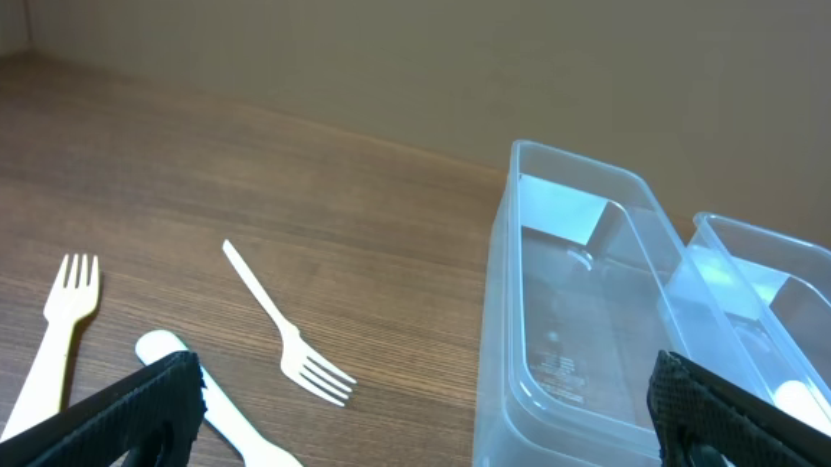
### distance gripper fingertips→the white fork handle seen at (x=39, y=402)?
244 millimetres.

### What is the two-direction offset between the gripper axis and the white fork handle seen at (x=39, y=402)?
193 millimetres to the left / 116 millimetres down.

